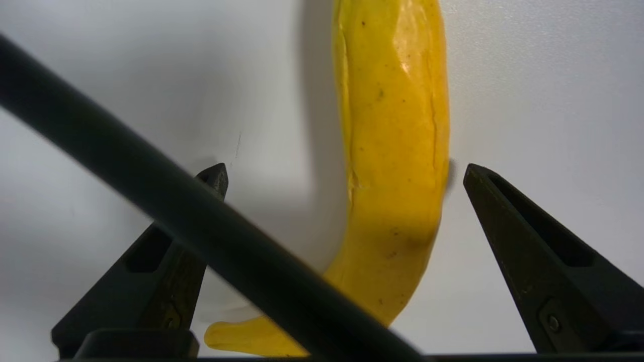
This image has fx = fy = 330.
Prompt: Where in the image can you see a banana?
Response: 394,151

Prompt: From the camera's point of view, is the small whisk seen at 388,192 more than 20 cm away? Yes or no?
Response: small whisk not found

